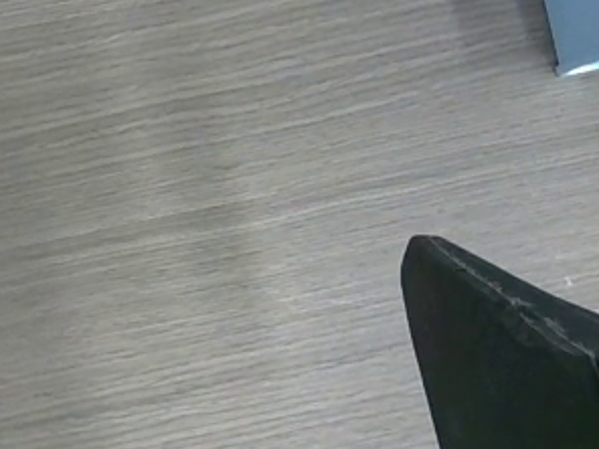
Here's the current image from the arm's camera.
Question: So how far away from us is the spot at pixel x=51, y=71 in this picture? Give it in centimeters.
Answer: 31.2 cm.

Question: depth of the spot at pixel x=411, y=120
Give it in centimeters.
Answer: 33.5 cm.

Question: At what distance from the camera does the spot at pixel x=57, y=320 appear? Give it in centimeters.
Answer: 31.4 cm.

